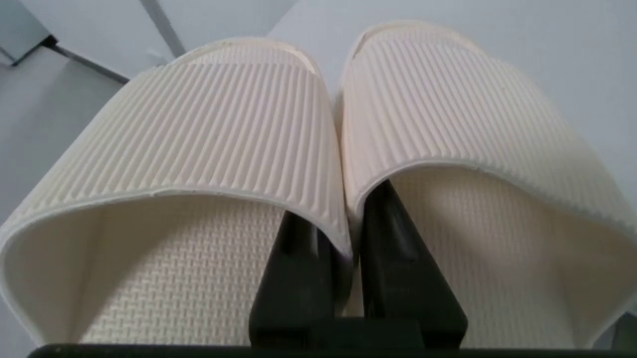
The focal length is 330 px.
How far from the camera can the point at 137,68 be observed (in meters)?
1.010
